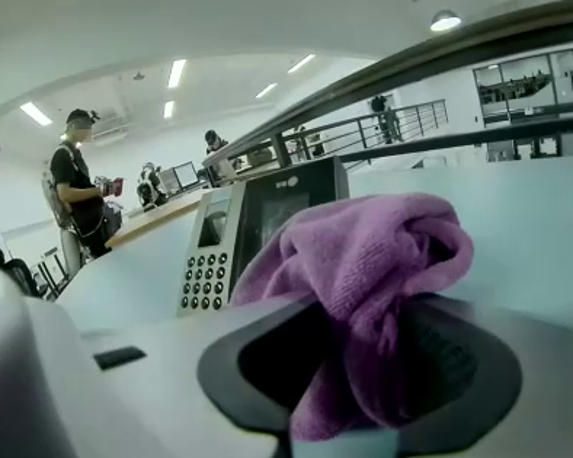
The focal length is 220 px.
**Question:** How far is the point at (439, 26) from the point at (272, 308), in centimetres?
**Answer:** ~417.2 centimetres

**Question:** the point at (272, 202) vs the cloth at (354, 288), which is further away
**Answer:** the point at (272, 202)

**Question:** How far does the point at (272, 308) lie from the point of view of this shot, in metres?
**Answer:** ~0.091 metres

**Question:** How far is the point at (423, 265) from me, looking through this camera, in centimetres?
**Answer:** ~8.3 centimetres

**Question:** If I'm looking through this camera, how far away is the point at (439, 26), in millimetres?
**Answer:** ~1850 millimetres

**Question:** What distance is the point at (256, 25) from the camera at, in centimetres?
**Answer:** ~202.3 centimetres

